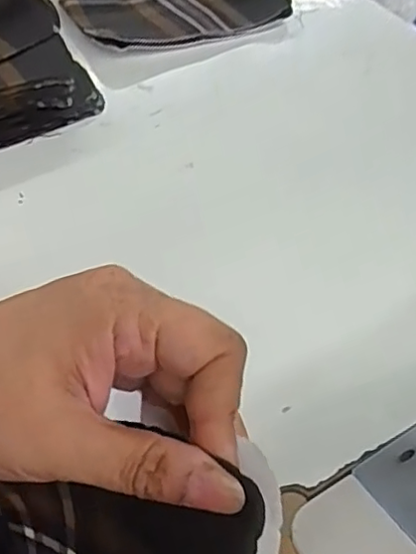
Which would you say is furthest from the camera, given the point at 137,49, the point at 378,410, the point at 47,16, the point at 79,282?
the point at 137,49

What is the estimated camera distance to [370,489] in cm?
31.7

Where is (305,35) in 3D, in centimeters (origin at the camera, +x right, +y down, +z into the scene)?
(7.8, -20.5, 60.6)

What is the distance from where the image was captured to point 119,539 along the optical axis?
21.9cm

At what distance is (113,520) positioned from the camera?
0.721ft

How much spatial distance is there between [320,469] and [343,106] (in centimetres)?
39.2

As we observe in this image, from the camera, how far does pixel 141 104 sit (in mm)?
533

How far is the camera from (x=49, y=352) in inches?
6.96

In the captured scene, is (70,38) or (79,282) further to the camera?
(70,38)

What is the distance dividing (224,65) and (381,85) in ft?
0.461

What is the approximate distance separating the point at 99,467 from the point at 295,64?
0.499m

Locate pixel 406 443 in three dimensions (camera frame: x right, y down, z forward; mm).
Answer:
(105, 92, 338)

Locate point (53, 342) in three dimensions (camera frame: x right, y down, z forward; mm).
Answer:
(-47, 20, 178)

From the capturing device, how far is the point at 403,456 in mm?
332

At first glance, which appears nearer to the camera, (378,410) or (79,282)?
(79,282)

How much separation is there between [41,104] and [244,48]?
0.210 metres

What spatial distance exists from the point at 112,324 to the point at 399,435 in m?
0.219

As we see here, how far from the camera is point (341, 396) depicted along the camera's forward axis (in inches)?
13.81

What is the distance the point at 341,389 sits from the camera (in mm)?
353

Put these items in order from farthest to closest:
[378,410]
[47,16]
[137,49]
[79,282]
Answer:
[137,49], [47,16], [378,410], [79,282]

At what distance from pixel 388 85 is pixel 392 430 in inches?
14.42

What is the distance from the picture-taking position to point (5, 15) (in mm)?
505
